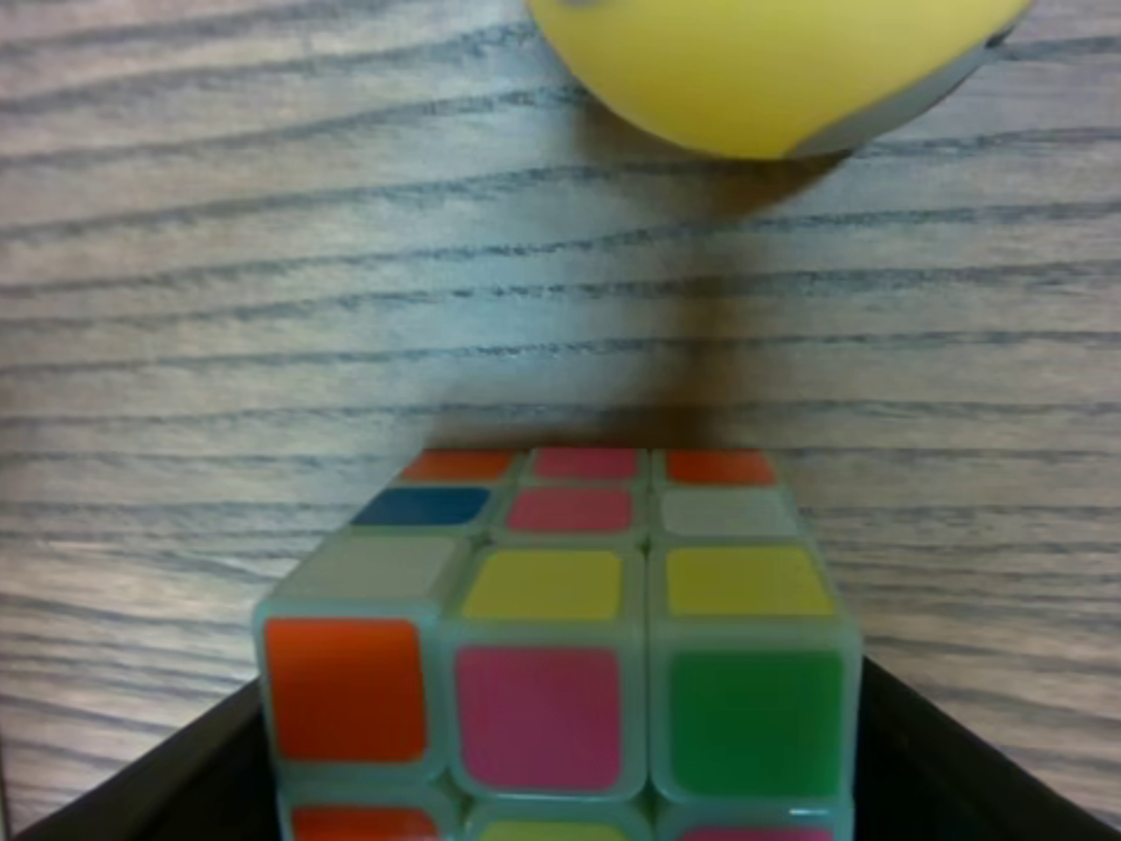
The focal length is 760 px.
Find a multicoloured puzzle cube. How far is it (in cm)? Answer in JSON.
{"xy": [559, 645], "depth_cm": 6.8}
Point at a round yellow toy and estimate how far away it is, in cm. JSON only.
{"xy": [746, 78], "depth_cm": 6.6}
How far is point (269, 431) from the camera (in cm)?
12.6
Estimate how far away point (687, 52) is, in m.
0.065
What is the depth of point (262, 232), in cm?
11.8
